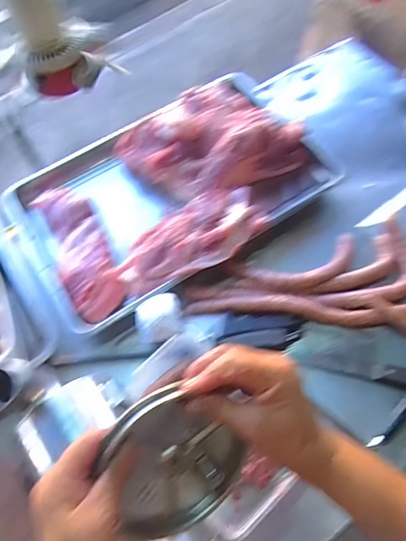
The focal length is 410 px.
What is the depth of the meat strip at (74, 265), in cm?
77.1
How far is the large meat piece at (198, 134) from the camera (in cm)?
83.0
